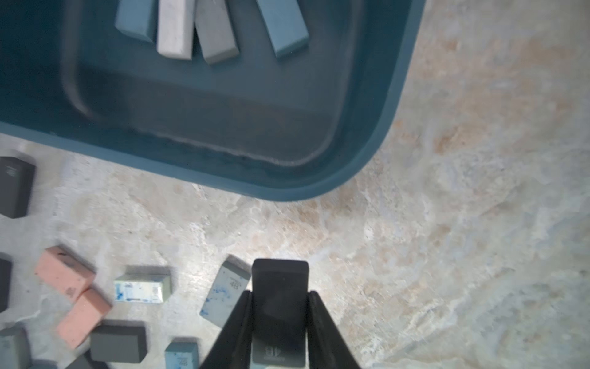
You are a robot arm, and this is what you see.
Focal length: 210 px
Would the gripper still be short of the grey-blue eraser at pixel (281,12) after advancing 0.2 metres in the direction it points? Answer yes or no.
no

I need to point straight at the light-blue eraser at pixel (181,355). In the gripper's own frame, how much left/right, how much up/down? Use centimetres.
8.3 to the left, 10.5 down

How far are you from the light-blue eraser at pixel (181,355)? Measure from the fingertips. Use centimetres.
13.7

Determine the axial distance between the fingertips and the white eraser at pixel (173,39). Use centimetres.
10.7

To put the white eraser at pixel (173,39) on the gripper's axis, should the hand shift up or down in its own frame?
up

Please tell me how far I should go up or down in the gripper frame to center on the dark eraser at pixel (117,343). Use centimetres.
10.2 down

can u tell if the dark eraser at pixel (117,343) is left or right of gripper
left

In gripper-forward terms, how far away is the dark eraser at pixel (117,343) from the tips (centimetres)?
3.6

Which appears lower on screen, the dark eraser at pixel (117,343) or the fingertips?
the dark eraser at pixel (117,343)

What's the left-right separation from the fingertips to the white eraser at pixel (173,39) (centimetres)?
7.7 to the left

